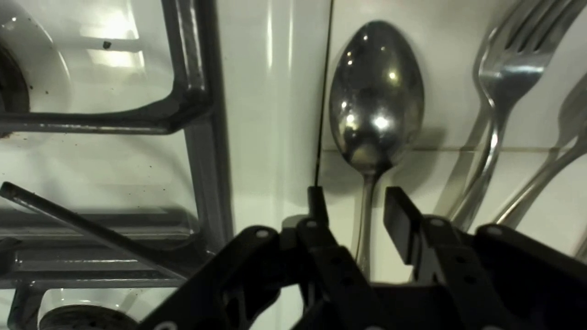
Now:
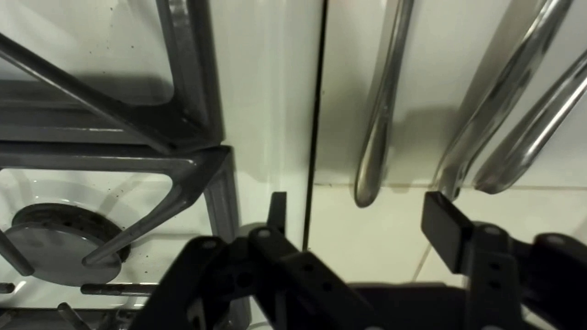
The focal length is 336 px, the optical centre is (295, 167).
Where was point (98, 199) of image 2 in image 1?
[120, 298]
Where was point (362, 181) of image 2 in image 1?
hidden
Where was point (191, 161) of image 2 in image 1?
hidden
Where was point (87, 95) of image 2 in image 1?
[137, 251]
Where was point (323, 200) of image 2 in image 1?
hidden
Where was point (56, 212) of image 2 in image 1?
[82, 314]
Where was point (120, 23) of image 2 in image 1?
[155, 175]
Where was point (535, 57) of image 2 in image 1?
[469, 206]
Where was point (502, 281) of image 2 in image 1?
on the gripper
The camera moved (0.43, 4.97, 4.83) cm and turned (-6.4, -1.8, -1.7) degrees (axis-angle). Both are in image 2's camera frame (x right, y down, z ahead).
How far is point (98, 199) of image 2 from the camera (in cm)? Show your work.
Match in image 1: (120, 298)
Lens distortion: small
Corrected for the turn = (120, 298) rotated by (6.4, 1.8, 1.7) degrees = (136, 250)
Disparity in y = 250 - 199 = 51 px
Pixels from centre = 250 - 167 = 83 px
Depth = (focal length * move down - pixels from centre * move ahead) / disparity = (336 * 4.97 - 83 * 4.83) / 51 = (1669.92 - 400.89) / 51 = 1269.03 / 51 = 24.9 cm
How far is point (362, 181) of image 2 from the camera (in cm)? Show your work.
Match in image 1: hidden, so can't triangulate
Depth: about 18.7 cm
